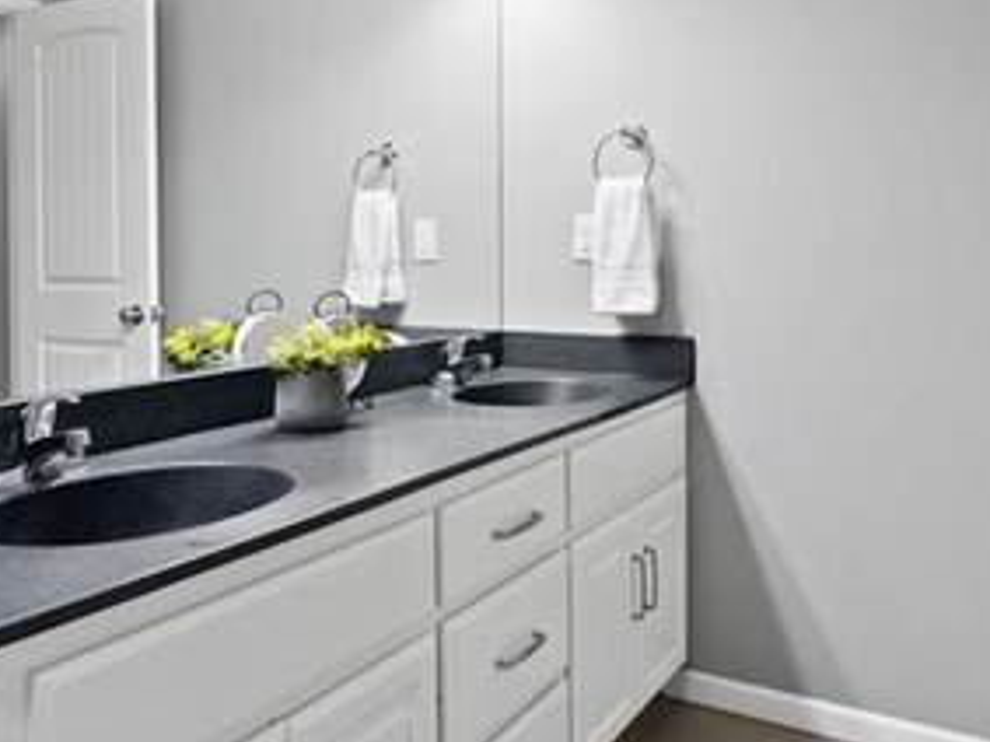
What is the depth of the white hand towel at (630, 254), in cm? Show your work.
Edge pixels: (625, 175), (625, 318)
Actual size: about 34.1 cm
Size in pixels = 318 - 175 = 143 px
Focal length: about 960 px
Depth = focal length * actual size / size in pixels = 960 * 34.1 / 143 = 228.9 cm
